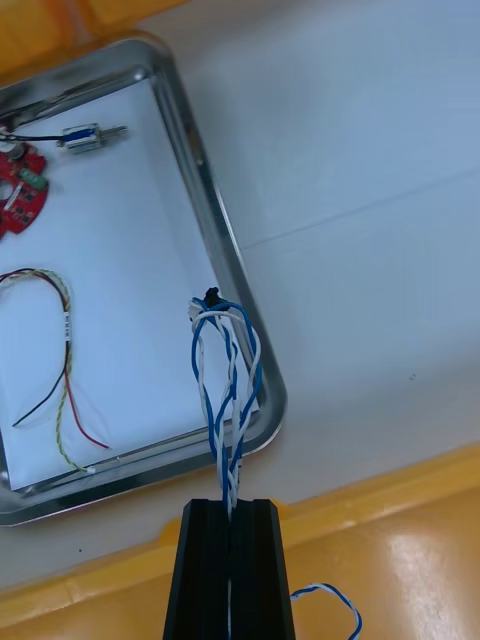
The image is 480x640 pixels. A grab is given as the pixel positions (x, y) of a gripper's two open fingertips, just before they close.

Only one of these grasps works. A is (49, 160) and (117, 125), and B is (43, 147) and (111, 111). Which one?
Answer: A

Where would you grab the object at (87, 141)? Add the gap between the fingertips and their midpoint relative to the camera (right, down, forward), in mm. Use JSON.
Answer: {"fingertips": [[75, 122], [84, 162]], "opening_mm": 38, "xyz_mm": [-131, -153, 337]}

